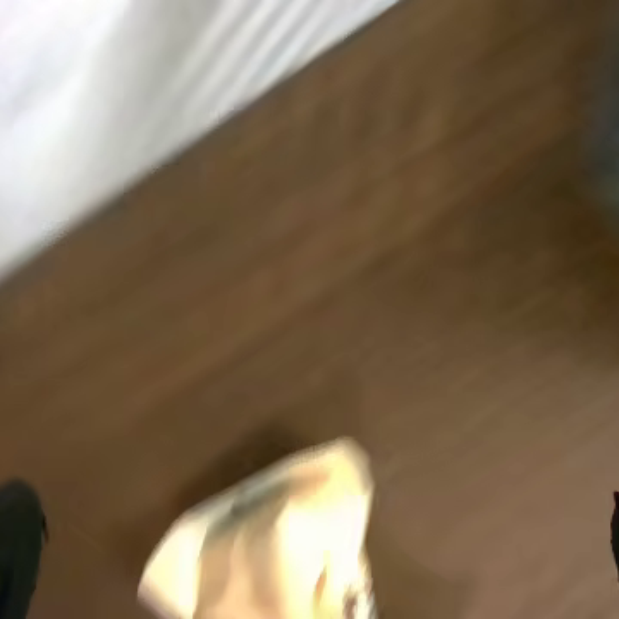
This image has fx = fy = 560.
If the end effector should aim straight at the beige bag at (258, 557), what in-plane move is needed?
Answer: left: 4.9cm, then down: 19.4cm
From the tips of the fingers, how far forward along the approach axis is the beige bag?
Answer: 15.2cm
